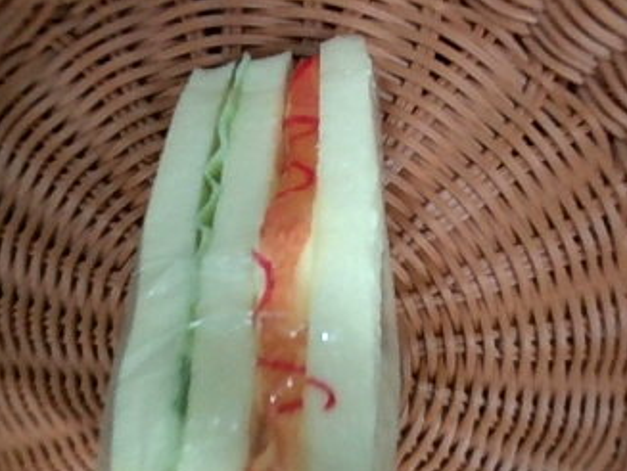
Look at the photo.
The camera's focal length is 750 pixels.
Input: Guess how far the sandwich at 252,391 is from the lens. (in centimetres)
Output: Somewhere near 13.3 centimetres.
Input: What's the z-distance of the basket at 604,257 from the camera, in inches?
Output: 8.1 inches or so.
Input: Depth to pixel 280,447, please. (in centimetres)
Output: I'd estimate 12.8 centimetres.
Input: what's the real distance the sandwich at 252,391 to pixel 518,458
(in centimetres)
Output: My estimate is 12.1 centimetres.
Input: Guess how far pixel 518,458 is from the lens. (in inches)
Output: Depth: 8.7 inches.
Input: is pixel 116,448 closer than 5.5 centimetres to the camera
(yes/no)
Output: no
